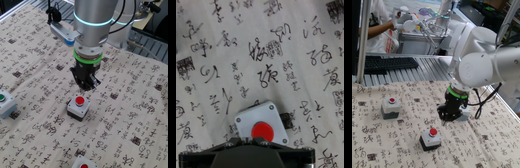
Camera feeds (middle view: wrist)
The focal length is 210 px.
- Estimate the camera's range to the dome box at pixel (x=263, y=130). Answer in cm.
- Approx. 33.9 centimetres.
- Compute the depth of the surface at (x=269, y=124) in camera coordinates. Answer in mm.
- Approx. 349 millimetres.
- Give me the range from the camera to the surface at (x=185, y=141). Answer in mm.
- Approx. 399 millimetres.
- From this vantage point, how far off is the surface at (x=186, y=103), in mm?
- Approx. 396 millimetres.
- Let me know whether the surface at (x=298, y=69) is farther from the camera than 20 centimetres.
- Yes.
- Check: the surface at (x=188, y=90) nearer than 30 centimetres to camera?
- No.
